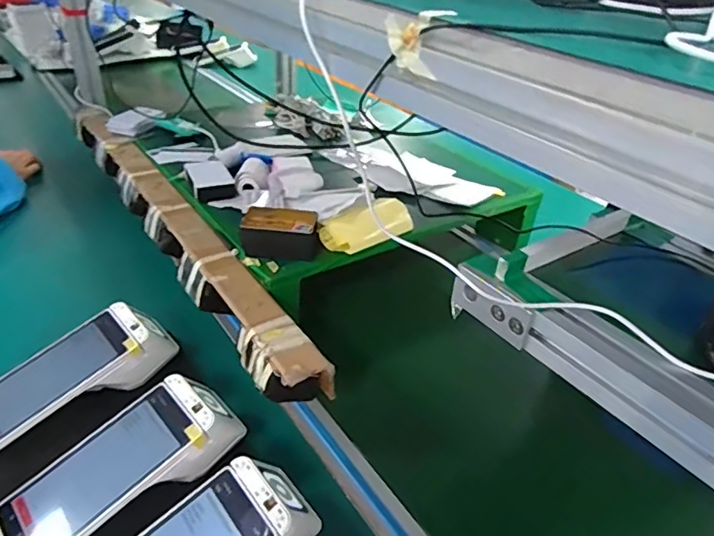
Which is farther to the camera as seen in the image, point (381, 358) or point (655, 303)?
point (381, 358)

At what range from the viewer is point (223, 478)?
1.445ft

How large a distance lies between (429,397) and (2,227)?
74.2 centimetres

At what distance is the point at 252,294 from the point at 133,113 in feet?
1.782

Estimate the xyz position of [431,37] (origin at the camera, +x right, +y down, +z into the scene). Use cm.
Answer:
(4.3, -13.4, 31.0)

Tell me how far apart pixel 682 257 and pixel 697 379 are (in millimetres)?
191

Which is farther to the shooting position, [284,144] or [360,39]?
[284,144]

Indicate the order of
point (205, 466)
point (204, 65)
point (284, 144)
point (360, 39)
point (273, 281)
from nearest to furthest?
point (360, 39)
point (205, 466)
point (273, 281)
point (284, 144)
point (204, 65)

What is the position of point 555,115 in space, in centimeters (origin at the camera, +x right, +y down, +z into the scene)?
(10.1, -7.7, 26.9)

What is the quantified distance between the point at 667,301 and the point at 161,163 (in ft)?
2.421

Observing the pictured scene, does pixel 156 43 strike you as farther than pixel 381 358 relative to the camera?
Yes

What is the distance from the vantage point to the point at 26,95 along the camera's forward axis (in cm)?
155.4

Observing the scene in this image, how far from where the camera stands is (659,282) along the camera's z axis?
20.50 inches

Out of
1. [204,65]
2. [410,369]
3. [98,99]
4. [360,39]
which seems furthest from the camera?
[204,65]

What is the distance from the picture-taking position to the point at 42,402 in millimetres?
527

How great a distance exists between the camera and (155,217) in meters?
0.727

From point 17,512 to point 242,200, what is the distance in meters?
0.447

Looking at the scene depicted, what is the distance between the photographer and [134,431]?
0.486 meters

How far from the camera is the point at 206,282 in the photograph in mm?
616

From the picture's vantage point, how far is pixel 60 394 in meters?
0.529

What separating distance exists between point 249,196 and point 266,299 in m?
0.217

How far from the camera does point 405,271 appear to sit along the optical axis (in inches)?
32.19

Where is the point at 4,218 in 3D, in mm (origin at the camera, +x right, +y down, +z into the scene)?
(-583, -81, 878)
